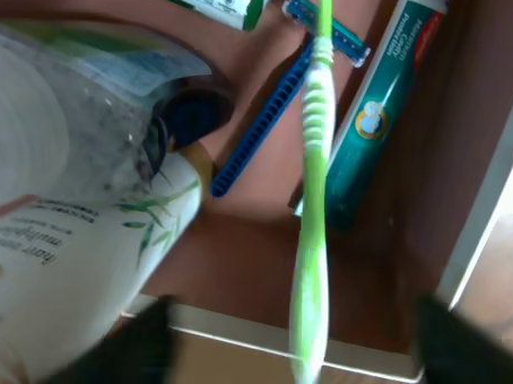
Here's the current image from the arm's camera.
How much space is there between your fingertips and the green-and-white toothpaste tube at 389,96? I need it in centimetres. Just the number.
11.2
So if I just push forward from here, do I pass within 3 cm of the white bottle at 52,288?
nope
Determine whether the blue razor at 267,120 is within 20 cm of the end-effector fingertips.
yep
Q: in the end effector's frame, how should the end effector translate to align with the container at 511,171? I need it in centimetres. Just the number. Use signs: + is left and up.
-6.4, +3.0
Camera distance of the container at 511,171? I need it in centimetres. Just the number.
10.2
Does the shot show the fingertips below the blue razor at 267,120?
yep
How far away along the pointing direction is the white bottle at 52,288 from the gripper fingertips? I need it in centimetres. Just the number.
0.8
